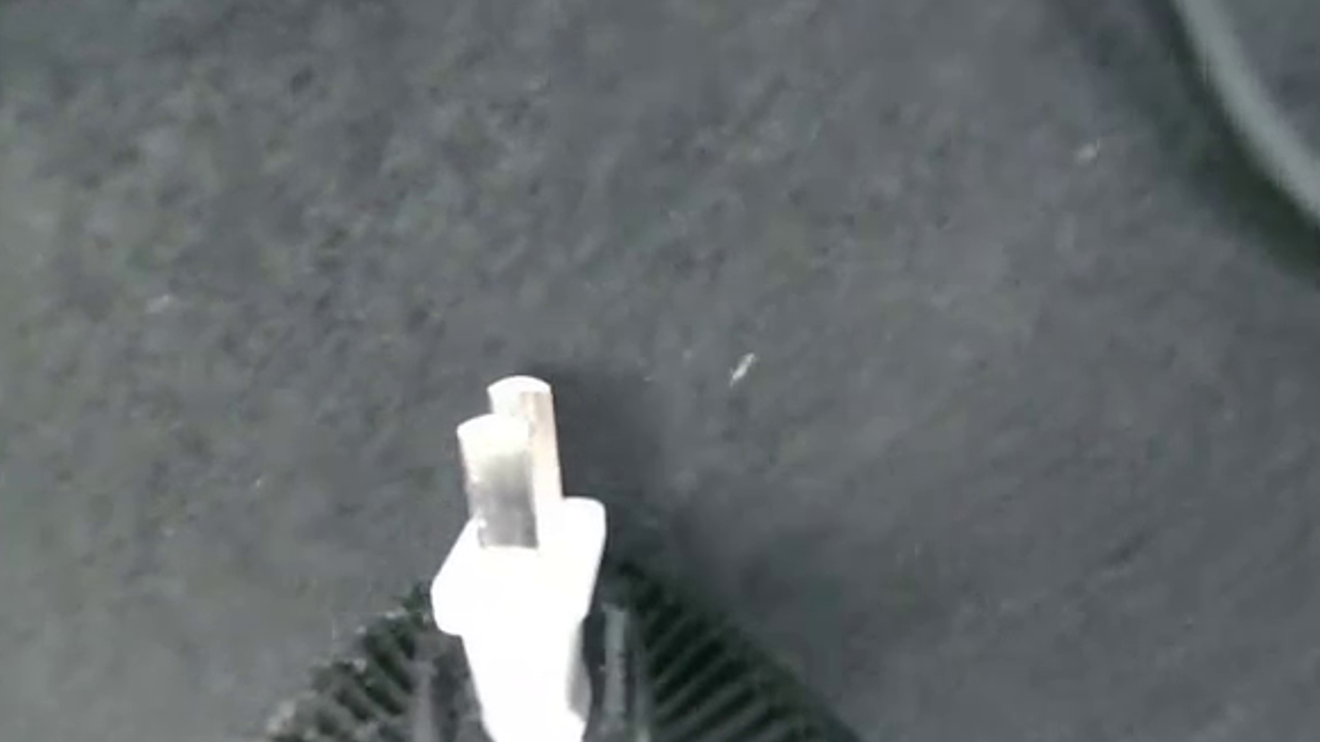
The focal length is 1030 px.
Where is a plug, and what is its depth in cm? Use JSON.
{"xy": [515, 570], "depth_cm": 10.7}
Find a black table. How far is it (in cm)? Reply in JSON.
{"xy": [988, 262], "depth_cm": 10.8}
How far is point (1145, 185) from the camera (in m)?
0.10
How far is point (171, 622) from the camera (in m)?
0.12
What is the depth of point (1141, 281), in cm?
10.9
